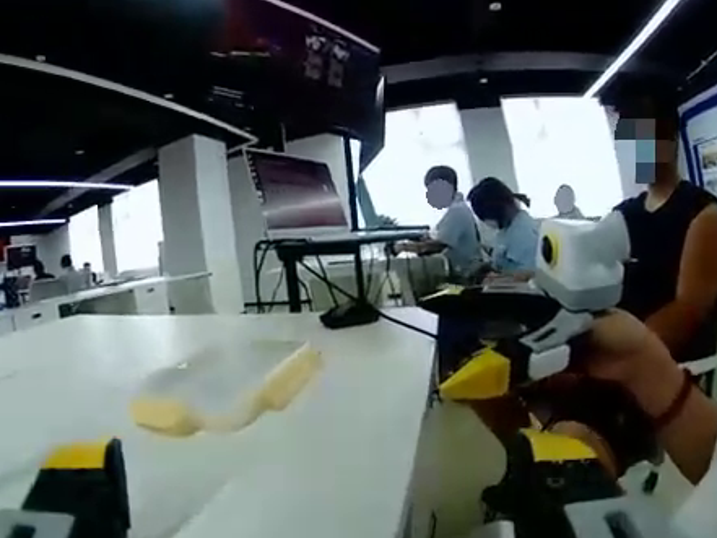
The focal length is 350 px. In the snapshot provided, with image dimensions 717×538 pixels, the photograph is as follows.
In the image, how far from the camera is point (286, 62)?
0.759m

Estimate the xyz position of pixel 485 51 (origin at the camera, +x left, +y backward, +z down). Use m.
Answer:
(-1.548, -3.203, -2.499)

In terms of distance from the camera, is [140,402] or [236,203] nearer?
[140,402]

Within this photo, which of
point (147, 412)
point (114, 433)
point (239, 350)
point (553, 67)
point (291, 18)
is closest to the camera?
point (114, 433)

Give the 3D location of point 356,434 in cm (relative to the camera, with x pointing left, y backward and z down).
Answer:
(-0.1, -21.6, 11.3)

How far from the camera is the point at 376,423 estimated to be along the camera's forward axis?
0.751 ft

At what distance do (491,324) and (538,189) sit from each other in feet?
14.774

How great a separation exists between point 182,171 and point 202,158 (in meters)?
0.293

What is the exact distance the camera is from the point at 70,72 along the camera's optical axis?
5.438ft

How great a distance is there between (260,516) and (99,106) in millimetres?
3775

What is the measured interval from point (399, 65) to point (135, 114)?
3.097 meters

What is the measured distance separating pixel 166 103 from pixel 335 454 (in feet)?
12.077

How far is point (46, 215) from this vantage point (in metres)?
3.703

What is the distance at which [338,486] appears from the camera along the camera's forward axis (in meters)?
0.160

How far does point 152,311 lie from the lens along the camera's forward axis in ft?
8.449

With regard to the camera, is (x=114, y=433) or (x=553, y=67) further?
(x=553, y=67)

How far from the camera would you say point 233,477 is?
0.167 metres

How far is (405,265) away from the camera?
1.648 meters

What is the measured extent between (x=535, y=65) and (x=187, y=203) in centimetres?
455.6

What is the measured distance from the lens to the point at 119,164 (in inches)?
150.15

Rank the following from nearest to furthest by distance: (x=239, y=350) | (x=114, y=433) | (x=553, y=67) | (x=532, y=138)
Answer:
(x=114, y=433) < (x=239, y=350) < (x=553, y=67) < (x=532, y=138)

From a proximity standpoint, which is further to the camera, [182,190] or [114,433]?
[182,190]

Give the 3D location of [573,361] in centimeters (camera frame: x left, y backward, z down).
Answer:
(-16.2, -21.3, 6.6)
